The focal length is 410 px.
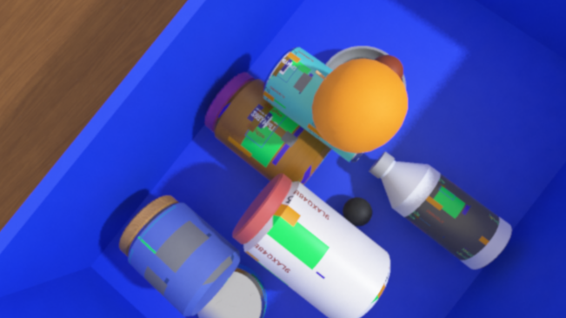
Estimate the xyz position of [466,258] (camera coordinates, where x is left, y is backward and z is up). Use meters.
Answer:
(-0.198, -0.466, -0.108)

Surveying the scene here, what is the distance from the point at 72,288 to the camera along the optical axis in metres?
0.463

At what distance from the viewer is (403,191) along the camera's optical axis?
1.527 ft

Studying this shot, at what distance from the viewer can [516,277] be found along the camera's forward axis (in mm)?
439

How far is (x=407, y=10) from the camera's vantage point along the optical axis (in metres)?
0.541

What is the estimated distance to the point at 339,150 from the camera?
416mm

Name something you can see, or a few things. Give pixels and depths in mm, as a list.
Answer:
- jar (178, 254): 412 mm
- bottle (442, 210): 455 mm

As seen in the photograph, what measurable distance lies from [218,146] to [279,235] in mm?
194

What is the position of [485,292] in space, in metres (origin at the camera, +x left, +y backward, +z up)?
(-0.220, -0.469, -0.145)

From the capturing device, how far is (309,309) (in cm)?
51.6

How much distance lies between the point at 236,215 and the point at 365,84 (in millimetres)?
275

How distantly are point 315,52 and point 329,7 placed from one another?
6.4cm

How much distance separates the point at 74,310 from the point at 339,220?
0.294 metres

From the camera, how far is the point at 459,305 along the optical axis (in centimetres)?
49.8

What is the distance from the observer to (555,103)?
522 millimetres
